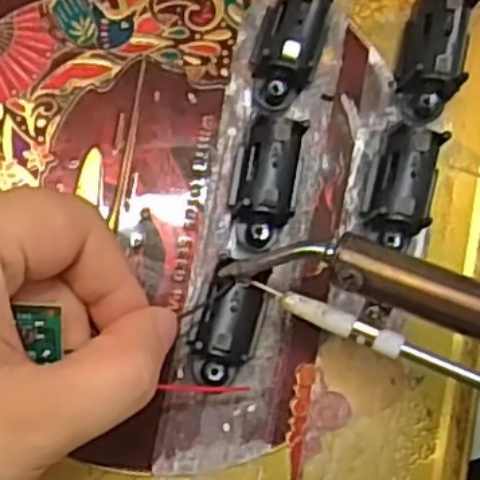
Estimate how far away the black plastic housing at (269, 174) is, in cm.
21.1
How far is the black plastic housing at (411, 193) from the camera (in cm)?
21.3
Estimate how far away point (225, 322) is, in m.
0.200
